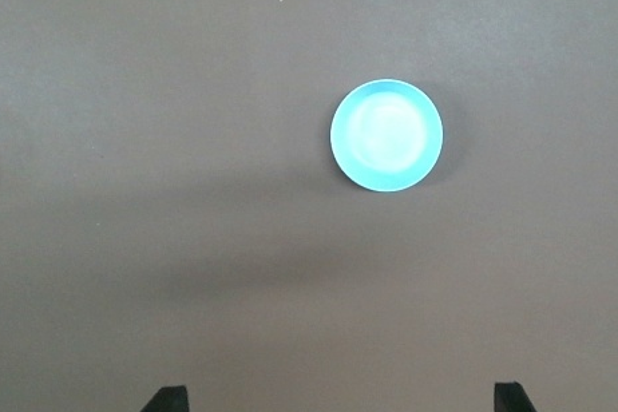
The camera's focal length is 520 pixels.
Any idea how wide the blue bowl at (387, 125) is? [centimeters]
12.2 centimeters
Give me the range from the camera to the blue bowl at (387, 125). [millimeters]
589 millimeters
